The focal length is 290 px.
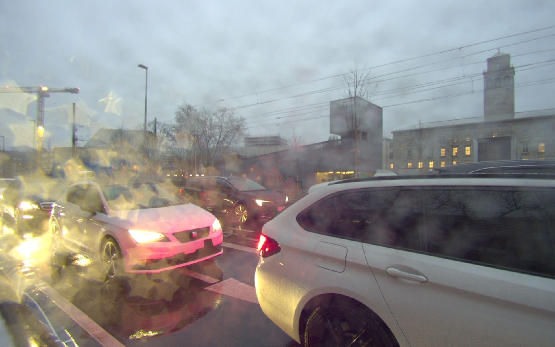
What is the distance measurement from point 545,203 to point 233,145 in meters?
77.8

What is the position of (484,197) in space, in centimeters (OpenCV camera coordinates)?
(123, 14, 167)

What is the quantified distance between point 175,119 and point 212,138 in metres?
11.3

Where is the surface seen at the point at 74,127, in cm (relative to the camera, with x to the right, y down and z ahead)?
(-2325, -516, 3371)

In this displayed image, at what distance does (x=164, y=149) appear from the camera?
63.1 meters

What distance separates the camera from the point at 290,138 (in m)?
26.2

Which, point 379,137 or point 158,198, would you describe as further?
point 379,137

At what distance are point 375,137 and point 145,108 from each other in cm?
3756

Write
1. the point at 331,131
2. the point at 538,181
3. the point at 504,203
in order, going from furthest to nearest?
the point at 331,131 > the point at 504,203 > the point at 538,181

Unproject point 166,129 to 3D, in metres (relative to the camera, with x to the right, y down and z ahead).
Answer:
(-26.88, -10.59, 72.43)

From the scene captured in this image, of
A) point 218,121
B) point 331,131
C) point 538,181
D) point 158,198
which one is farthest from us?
point 218,121

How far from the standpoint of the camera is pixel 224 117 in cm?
7935

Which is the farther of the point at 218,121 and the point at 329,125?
the point at 218,121

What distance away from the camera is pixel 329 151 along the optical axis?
45295 millimetres

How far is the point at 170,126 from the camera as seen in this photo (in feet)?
208

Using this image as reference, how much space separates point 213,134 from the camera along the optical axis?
72.8m

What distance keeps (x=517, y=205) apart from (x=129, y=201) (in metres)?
6.91

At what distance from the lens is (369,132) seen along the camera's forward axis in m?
45.5

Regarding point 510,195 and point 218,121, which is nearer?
point 510,195

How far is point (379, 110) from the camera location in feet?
159

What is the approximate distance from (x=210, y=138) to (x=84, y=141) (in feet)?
123

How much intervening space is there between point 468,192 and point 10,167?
6595 cm

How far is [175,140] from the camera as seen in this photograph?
65535mm
